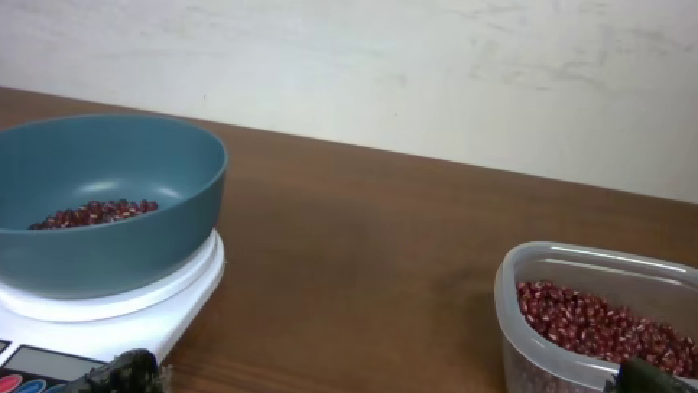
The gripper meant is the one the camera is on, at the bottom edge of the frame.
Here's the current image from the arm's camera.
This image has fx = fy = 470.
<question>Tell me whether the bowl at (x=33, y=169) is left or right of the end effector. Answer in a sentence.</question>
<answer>The lateral correction needed for the bowl at (x=33, y=169) is to the left.</answer>
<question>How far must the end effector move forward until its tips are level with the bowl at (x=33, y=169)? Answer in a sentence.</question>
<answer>In the pointing direction, the distance still to close between the jaws and the bowl at (x=33, y=169) is 0.247 m.</answer>
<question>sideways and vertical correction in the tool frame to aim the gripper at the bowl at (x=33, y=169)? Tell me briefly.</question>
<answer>It's 0.263 m left and 0.046 m down.</answer>
